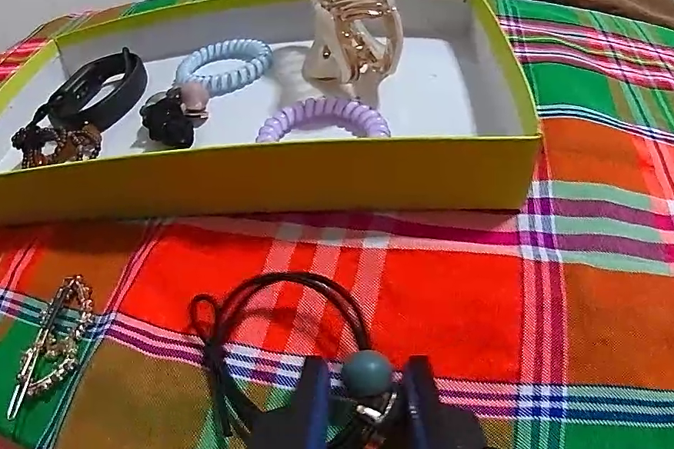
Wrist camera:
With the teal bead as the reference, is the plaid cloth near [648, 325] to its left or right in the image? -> right
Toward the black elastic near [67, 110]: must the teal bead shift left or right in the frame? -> left
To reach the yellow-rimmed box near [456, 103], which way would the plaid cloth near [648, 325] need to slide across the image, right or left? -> left
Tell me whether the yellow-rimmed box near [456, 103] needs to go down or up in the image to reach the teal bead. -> down
